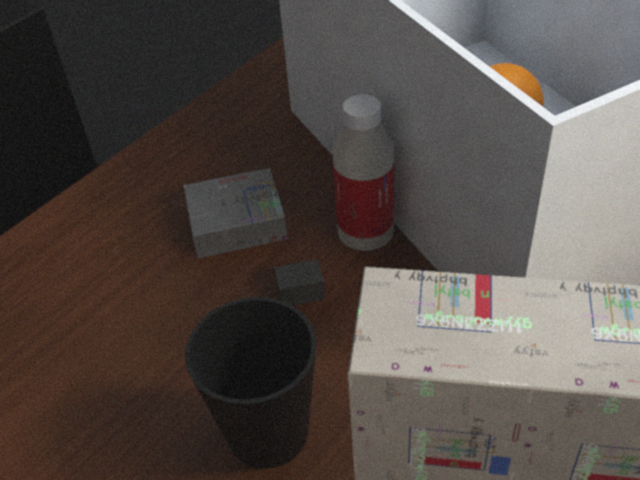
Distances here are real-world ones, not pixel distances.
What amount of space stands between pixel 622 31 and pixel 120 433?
0.56 meters

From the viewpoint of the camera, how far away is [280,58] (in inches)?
36.76

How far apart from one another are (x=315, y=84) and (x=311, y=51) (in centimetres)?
3.5

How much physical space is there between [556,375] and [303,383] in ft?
0.72

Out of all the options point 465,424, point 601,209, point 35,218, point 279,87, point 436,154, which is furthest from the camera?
point 279,87

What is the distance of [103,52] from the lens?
2714 millimetres

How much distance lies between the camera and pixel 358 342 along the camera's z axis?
0.32 metres

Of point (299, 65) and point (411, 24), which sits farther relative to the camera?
point (299, 65)

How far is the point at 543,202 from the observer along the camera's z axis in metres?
0.51

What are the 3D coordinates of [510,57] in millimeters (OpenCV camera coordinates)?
(217, -208, 895)

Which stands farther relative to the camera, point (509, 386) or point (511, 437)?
point (511, 437)

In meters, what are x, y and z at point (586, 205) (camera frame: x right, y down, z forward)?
(0.181, -0.023, 0.535)

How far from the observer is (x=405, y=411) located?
32.5 centimetres

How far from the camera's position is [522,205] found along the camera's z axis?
52.3 centimetres

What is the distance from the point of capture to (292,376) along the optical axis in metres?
0.57

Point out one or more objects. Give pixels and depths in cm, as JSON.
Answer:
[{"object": "box", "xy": [235, 212], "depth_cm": 70.6}, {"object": "bottle", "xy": [364, 176], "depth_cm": 64.2}]

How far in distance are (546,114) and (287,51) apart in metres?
0.39

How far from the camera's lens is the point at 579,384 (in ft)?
0.99
